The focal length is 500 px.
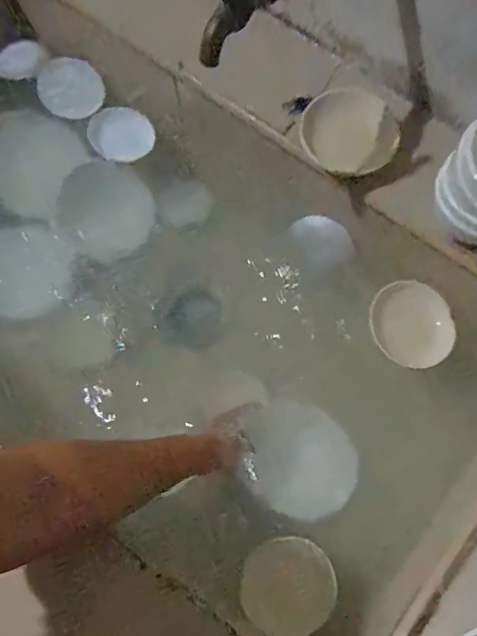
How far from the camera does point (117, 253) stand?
0.751 metres

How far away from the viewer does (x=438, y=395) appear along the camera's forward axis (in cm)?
59.7

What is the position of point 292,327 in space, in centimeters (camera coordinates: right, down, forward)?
(7.6, 1.9, 68.4)

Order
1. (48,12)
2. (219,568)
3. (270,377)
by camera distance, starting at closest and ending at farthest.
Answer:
(219,568) < (270,377) < (48,12)

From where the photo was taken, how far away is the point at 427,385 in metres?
0.604

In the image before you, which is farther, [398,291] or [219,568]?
[398,291]

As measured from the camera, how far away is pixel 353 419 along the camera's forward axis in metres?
0.629

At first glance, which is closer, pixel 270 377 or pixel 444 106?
pixel 444 106

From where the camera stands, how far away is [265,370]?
2.272 feet

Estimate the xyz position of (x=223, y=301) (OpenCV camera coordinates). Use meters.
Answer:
(-0.019, -0.017, 0.731)

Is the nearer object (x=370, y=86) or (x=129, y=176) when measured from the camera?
(x=370, y=86)

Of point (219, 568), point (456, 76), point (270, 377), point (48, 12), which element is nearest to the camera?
point (219, 568)

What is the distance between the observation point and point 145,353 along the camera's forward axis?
70.5cm

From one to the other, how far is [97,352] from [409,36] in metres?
0.518

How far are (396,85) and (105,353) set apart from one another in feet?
1.580

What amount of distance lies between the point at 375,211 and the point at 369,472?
1.048 ft

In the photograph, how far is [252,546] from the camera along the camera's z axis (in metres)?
0.528

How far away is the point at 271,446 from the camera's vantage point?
0.649 m

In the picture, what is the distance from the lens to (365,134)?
626mm

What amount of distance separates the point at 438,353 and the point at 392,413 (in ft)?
0.309

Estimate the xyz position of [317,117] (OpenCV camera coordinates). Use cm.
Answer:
(9.7, -23.2, 64.3)

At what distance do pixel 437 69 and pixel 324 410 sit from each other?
40.4 cm

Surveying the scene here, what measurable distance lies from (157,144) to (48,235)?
197mm
